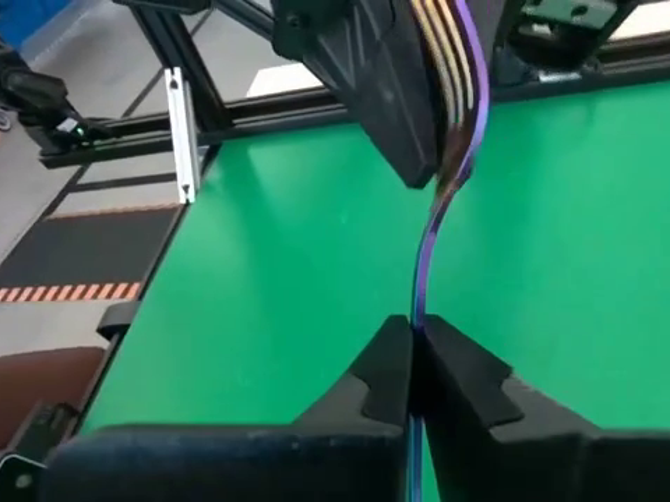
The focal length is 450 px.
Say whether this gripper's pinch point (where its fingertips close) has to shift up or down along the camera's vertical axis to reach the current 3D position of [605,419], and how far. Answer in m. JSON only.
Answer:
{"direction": "down", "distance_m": 0.084}

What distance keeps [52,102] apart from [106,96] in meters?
2.84

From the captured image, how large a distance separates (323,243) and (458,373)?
1.174ft

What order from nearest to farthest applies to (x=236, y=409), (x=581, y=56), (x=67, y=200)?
(x=581, y=56) → (x=236, y=409) → (x=67, y=200)

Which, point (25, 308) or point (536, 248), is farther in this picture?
point (25, 308)

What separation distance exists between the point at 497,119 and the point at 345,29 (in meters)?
0.41

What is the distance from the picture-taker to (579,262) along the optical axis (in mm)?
337

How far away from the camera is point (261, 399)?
1.103 ft

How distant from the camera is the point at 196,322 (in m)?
0.40

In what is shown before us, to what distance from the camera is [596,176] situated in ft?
1.28

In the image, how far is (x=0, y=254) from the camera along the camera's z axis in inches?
88.63

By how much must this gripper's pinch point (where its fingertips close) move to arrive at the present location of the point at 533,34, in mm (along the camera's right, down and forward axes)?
(63, -109, 73)

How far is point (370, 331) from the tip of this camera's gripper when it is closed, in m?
0.24

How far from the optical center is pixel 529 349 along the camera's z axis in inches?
11.94

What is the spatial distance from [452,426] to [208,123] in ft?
1.88

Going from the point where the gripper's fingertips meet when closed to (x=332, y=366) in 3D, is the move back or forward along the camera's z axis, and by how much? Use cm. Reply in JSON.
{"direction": "forward", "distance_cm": 23.1}

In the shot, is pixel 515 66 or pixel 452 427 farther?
pixel 515 66

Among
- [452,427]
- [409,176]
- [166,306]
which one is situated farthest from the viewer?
[166,306]

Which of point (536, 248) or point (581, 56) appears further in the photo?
point (536, 248)

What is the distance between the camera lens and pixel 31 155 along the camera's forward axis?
9.646 ft

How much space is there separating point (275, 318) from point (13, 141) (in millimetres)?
3563

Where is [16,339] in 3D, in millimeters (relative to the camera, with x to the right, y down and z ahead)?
(-1202, 336, 1797)

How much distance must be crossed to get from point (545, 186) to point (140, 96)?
121.99 inches

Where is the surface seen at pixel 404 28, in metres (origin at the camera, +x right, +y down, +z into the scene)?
(0.018, -0.058, 0.116)

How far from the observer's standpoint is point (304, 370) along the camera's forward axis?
0.34m

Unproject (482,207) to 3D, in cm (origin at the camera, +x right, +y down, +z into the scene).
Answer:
(13.5, -4.0, 40.3)

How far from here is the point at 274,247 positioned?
0.44m
